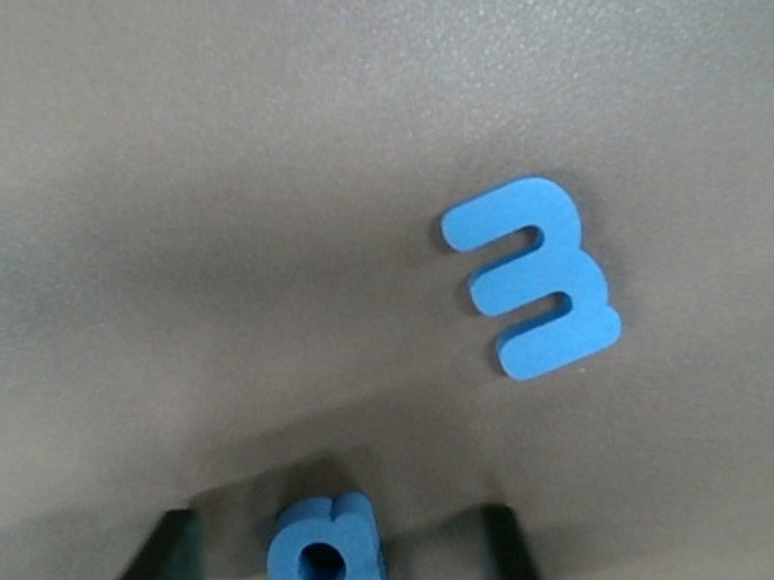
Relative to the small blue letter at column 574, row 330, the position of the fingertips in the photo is lower.
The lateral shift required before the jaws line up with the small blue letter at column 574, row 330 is 5 cm right.
